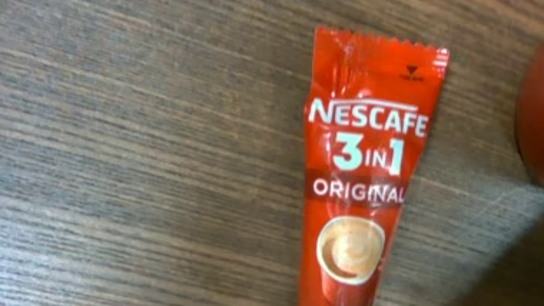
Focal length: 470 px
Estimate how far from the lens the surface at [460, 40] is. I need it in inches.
4.7 inches
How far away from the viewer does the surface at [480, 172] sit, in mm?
125 millimetres
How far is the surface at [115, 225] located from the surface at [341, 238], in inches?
2.3 inches
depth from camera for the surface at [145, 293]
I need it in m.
0.128 metres
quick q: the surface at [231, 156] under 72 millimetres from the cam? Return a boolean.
false
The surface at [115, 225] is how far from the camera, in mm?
126 millimetres
